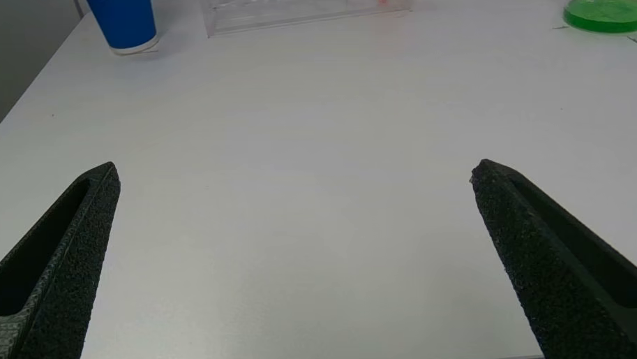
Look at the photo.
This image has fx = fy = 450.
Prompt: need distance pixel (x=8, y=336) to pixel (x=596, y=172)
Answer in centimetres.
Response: 33.7 cm

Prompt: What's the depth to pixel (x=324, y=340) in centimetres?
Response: 23.0 cm

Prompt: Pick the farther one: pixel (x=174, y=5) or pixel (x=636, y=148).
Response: Pixel (x=174, y=5)

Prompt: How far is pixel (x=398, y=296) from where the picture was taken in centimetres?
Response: 24.8 cm

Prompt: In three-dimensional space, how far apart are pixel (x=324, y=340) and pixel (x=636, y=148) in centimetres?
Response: 25.3 cm

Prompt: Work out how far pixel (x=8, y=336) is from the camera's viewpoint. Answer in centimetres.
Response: 6.4 cm

